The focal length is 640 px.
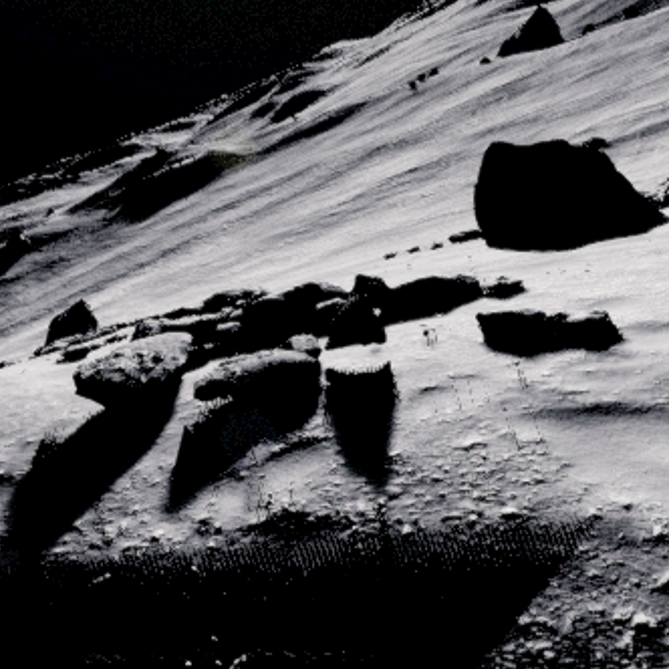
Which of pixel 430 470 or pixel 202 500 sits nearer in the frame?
pixel 430 470

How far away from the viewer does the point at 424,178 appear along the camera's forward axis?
5402cm

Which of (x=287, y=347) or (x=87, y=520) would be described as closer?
(x=87, y=520)

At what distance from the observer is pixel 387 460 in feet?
16.8

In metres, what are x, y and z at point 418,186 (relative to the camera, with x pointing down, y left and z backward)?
(-11.94, -6.39, -51.89)

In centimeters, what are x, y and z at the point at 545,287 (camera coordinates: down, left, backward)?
(-67, -269, -893)

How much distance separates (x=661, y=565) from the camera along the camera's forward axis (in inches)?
148

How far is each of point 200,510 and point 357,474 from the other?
4.10 feet

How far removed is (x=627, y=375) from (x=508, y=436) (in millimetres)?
1359

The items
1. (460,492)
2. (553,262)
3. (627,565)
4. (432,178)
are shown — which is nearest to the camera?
(627,565)

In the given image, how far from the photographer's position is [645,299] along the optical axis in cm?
756

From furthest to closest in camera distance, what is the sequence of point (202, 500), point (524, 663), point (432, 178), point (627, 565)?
point (432, 178) → point (202, 500) → point (627, 565) → point (524, 663)

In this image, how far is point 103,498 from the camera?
18.3 feet

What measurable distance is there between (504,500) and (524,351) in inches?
100

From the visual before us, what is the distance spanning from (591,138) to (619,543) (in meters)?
43.6

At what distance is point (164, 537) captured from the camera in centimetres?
486

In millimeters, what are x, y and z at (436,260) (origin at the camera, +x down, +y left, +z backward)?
(-1709, -2195, -14870)

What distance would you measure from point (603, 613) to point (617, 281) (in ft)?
18.8

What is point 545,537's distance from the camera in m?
4.09

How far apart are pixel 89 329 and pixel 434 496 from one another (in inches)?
1153

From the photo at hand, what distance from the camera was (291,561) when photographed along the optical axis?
440 centimetres

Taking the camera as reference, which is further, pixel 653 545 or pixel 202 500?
pixel 202 500

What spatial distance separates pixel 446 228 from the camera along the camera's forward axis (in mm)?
32217
